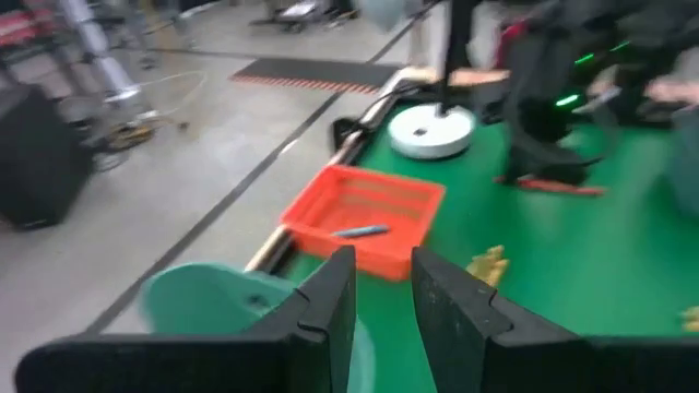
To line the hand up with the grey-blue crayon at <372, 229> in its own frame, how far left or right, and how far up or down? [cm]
To center the grey-blue crayon at <372, 229> on the tool axis, the gripper moves 1.3 centimeters to the right and 12.4 centimeters down.
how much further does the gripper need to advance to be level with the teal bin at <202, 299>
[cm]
14.0 centimeters from the fingertips.
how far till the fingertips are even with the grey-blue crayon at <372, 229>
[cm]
29.1 centimeters from the fingertips.
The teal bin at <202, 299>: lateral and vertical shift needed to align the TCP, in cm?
Move 13.1 centimeters to the left and 11.6 centimeters down to align with the teal bin at <202, 299>.
